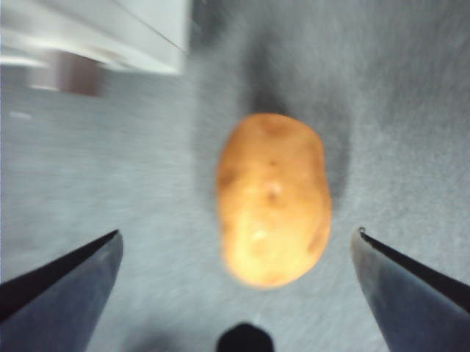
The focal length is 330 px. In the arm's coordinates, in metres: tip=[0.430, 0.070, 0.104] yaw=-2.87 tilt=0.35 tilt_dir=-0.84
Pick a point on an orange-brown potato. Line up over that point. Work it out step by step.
Orange-brown potato: at (273, 199)
Spot straight below the gripper: (247, 227)
Offset right in the picture ≈ 0.012 m
Offset up in the picture ≈ 0.014 m
Picture right, in the arm's axes = (cos(yaw), sin(yaw)) = (cos(-2.87), sin(-2.87)) = (-0.963, -0.268)
Picture up, in the arm's axes = (-sin(yaw), cos(yaw)) = (0.268, -0.963)
Move = offset right * picture right + offset up * picture up = 0.012 * (-0.963, -0.268) + 0.014 * (0.268, -0.963) = (-0.008, -0.017) m
Goal = tip + move = (0.430, 0.070) + (-0.008, -0.017) = (0.422, 0.053) m
Length of the move = sqrt((-0.008)^2 + (-0.017)^2) = 0.019 m
Already lined up (within 0.02 m)? 0.019 < 0.02, so yes
